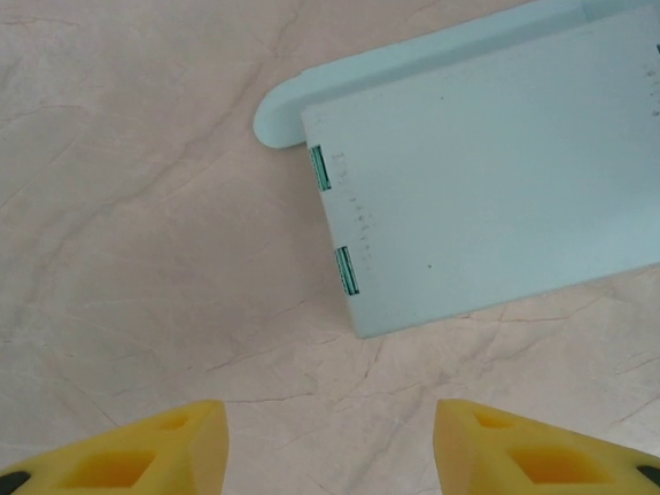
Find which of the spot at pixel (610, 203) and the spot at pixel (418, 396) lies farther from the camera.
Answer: The spot at pixel (418, 396)
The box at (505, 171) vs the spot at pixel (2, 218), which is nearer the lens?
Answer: The box at (505, 171)
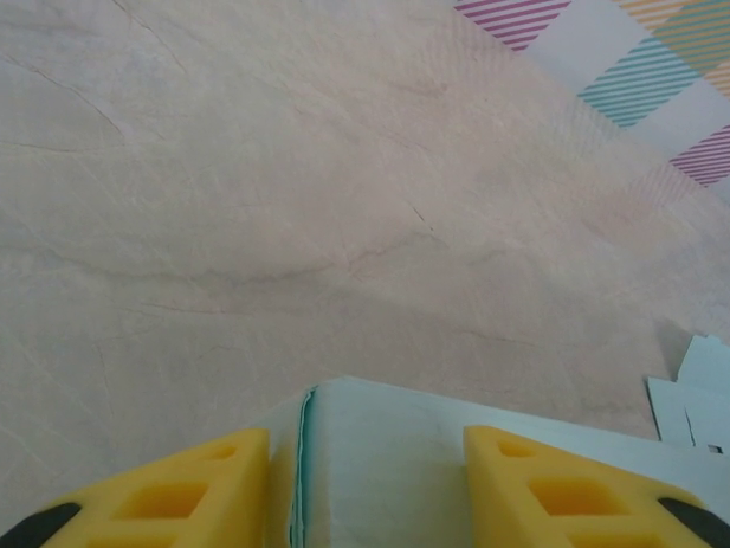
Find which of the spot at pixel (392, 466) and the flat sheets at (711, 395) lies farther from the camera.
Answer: The flat sheets at (711, 395)
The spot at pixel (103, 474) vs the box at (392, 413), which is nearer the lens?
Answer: The box at (392, 413)
